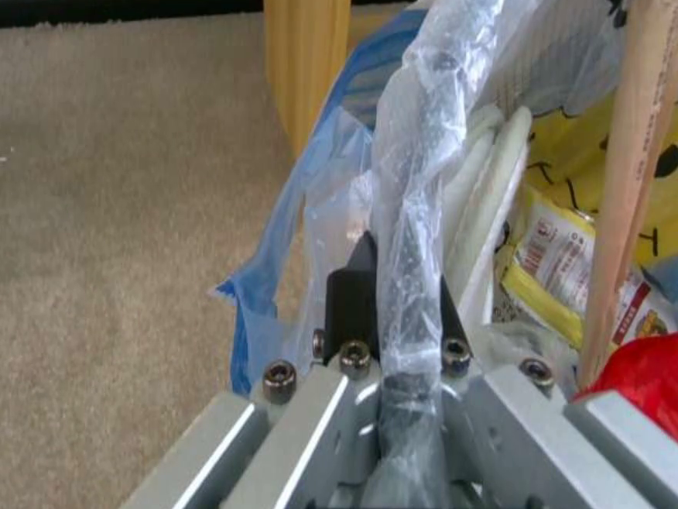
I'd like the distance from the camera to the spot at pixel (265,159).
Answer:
72.0 cm
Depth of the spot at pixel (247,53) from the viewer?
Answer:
91.0 cm
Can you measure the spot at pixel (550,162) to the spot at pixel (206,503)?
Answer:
19.8 cm
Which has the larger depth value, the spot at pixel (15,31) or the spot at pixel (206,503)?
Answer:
The spot at pixel (15,31)
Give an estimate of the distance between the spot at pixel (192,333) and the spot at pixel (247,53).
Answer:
59.0 cm
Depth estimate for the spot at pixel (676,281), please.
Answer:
18.8 cm
